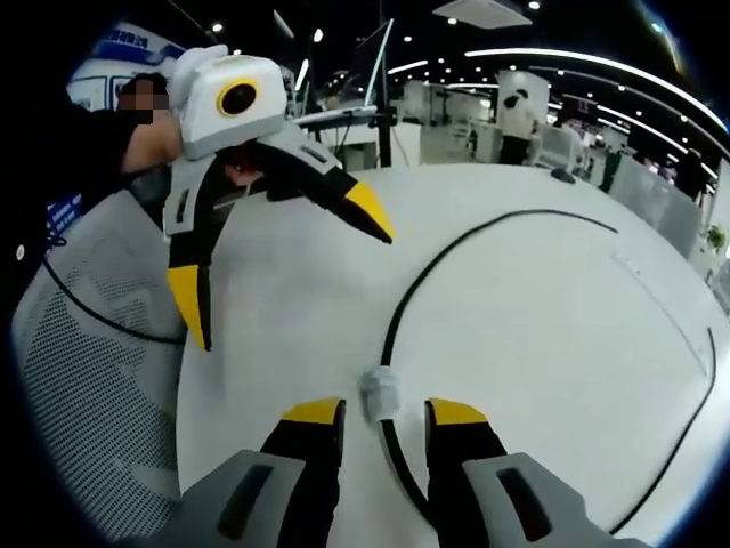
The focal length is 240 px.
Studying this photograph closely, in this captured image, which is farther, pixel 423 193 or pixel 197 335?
pixel 423 193

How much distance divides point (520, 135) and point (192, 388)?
10.876 feet

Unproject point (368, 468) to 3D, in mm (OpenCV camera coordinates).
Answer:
(-3, 103, 106)

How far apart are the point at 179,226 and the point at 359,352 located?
5.92 inches

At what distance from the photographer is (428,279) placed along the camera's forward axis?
225 mm

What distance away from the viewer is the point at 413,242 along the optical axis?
27.4 cm

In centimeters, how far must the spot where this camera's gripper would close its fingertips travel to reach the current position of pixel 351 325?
7.0

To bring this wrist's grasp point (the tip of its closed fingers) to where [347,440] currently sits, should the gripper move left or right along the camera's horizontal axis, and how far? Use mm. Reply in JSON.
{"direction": "left", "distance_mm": 20}

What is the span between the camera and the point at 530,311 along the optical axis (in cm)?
18.5

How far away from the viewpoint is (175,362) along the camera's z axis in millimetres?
161

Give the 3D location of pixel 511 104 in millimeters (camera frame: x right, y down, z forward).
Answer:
(1663, -2165, 1968)

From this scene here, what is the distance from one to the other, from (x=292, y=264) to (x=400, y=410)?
7.36 inches

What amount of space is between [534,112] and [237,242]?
3.230 m

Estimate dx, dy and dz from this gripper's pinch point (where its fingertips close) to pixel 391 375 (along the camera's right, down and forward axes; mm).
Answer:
(7, -6, 14)

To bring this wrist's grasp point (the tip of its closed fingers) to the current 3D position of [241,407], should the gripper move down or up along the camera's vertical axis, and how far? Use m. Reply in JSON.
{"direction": "down", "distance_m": 0.023}

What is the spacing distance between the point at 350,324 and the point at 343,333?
0.010m

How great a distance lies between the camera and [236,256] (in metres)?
0.272

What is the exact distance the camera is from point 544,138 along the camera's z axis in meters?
1.741

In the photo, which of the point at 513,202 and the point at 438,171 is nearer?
the point at 513,202

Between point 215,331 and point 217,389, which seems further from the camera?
point 215,331

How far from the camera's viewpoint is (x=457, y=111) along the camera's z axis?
3.649 meters

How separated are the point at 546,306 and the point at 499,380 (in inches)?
4.02

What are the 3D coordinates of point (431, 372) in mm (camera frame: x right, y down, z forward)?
(39, 60, 152)

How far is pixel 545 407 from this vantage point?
0.119 m

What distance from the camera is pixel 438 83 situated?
3.413 metres

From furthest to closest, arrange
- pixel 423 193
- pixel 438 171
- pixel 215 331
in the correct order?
pixel 438 171, pixel 423 193, pixel 215 331

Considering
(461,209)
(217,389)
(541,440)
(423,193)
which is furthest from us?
(423,193)
